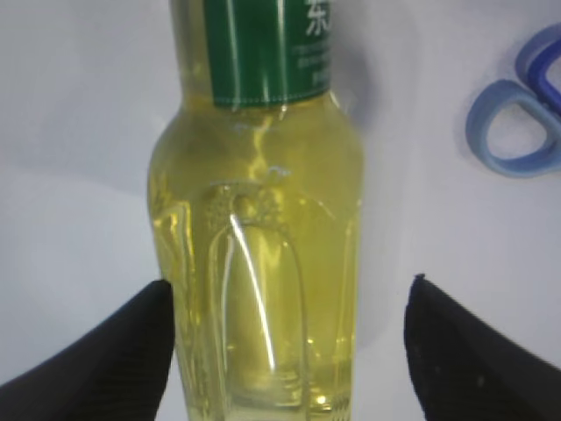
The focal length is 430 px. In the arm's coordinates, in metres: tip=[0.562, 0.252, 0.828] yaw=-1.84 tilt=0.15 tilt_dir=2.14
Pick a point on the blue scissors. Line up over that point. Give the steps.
Blue scissors: pixel (540, 53)
Going straight down, the gripper lands at: (302, 211)
Gap right in the picture ~ 0.072 m
Gap up in the picture ~ 0.061 m
Picture right, in the arm's axes = (cos(yaw), sin(yaw)) = (cos(-1.84), sin(-1.84)) = (-0.266, -0.964)
Picture up, in the arm's axes = (-sin(yaw), cos(yaw)) = (0.964, -0.266)
Move = gap right * picture right + gap up * picture up = 0.072 * (-0.266, -0.964) + 0.061 * (0.964, -0.266) = (0.040, -0.086) m
Target = tip + move = (0.562, 0.252) + (0.040, -0.086) = (0.602, 0.166) m
Length of the move = sqrt(0.040**2 + (-0.086)**2) = 0.095 m
Lined up already (within 0.02 m)? 0.095 >= 0.02, so no
